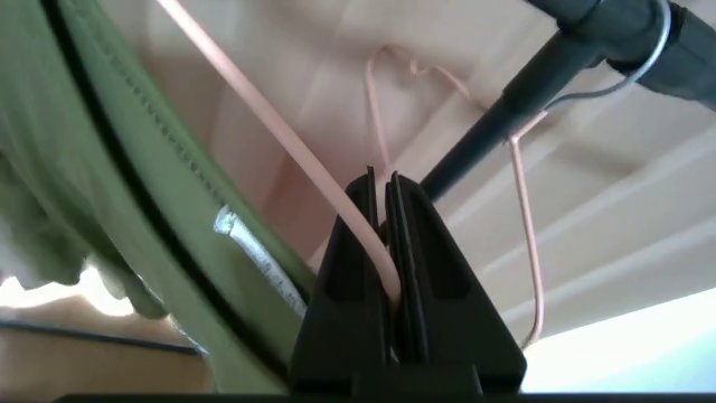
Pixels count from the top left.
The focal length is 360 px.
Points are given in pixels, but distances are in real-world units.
Distance (pixel (320, 46), pixel (97, 345)):
93 cm
lens-to-pixel (18, 315) distance:
85 cm
depth to pixel (363, 48):
41 cm
sensor-to-pixel (320, 46) distance:
41 cm
pixel (33, 361) depth estimate:
82 cm
camera-nearest of pixel (333, 119) and pixel (137, 36):
pixel (137, 36)
range pixel (18, 315) to pixel (137, 36):
85 cm
pixel (363, 48) → pixel (333, 119) length:
11 cm
